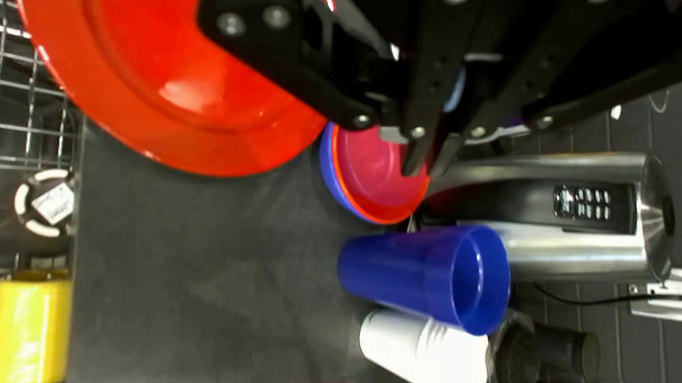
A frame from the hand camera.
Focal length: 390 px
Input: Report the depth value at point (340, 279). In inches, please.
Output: 15.6in
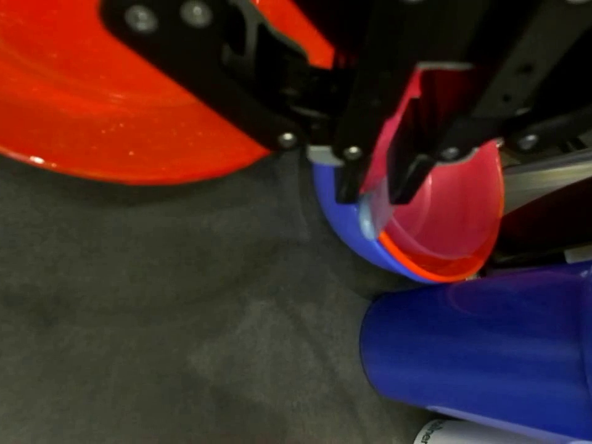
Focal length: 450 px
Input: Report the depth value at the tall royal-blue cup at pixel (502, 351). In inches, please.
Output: 7.9in
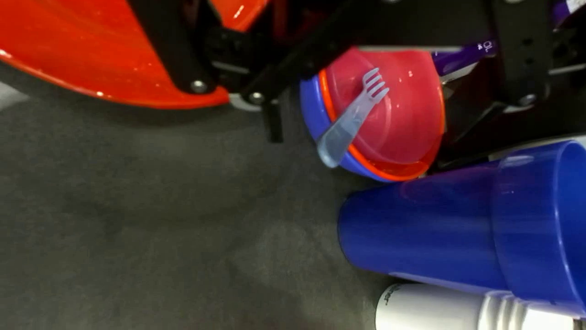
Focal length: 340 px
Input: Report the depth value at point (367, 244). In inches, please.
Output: 9.5in
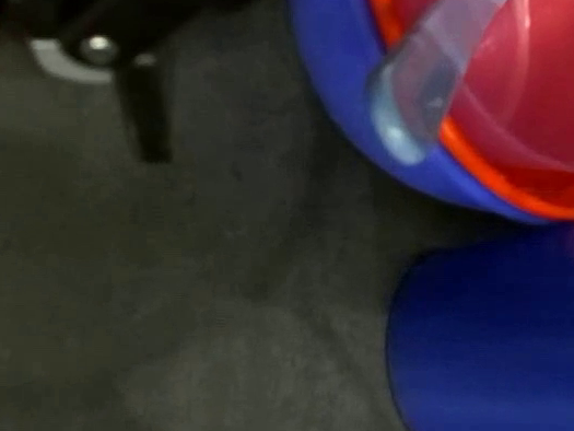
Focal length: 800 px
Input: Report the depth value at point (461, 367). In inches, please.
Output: 9.1in
